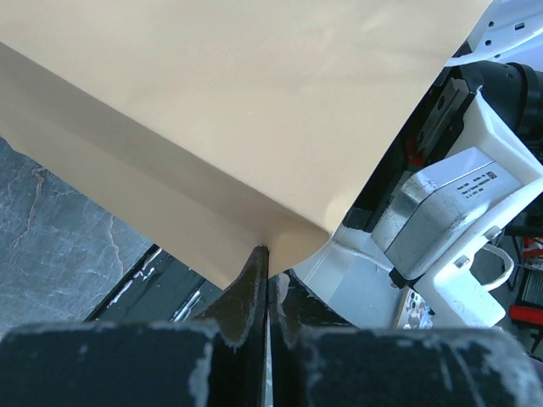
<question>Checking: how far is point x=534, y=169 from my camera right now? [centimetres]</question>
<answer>12.7</answer>
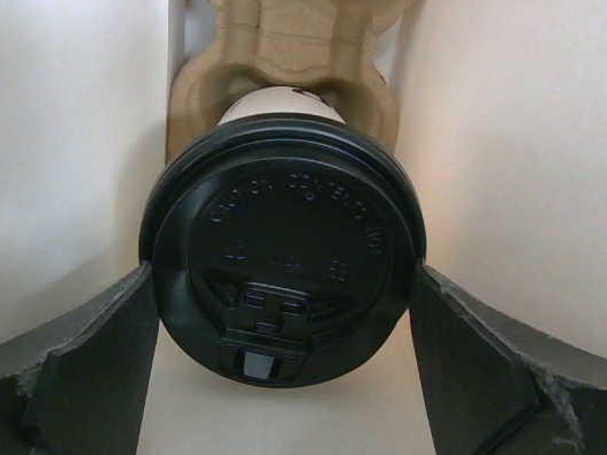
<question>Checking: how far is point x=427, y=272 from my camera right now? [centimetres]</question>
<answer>13.5</answer>
